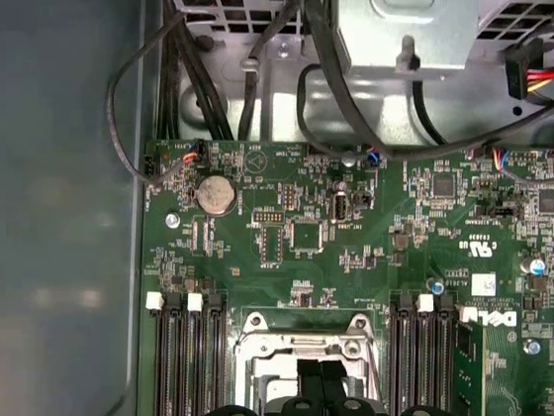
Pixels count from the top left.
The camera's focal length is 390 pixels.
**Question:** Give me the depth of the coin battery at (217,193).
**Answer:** 20.7 centimeters

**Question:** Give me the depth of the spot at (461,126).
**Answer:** 22.3 centimeters

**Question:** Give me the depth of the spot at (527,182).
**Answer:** 19.7 centimeters

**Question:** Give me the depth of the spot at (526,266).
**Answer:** 20.1 centimeters

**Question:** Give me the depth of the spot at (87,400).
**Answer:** 16.5 centimeters

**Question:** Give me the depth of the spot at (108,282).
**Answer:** 18.2 centimeters

